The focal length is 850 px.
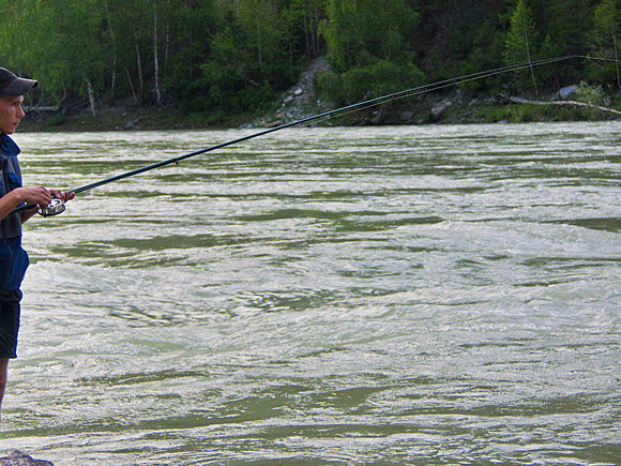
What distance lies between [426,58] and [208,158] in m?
32.4

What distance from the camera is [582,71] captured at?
46.3 m

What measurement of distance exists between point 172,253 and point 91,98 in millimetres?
47354

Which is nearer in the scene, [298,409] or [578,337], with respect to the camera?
[298,409]

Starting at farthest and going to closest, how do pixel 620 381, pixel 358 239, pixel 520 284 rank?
pixel 358 239, pixel 520 284, pixel 620 381

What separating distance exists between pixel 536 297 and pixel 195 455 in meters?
3.94

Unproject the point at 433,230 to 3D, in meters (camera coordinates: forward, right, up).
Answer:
(10.34, 1.46, 0.03)

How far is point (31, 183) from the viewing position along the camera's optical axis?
56.6 feet

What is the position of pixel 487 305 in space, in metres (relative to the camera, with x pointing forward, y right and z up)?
(6.91, 1.40, -0.57)

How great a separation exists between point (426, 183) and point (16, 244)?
12.5 metres

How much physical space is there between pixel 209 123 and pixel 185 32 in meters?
8.79

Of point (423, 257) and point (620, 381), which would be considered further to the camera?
point (423, 257)

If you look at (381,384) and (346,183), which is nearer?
(381,384)

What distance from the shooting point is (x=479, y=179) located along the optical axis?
15834mm

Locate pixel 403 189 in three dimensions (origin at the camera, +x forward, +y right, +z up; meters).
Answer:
(14.84, 1.59, 0.76)

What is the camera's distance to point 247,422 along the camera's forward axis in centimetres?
441

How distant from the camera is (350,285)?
7768 millimetres

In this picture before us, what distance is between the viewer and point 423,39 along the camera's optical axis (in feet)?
185

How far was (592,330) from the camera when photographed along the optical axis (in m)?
6.13

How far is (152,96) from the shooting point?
56026 millimetres

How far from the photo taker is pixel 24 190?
3.29 m

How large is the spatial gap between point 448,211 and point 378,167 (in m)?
7.36

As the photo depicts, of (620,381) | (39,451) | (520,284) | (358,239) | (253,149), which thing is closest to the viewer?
(39,451)
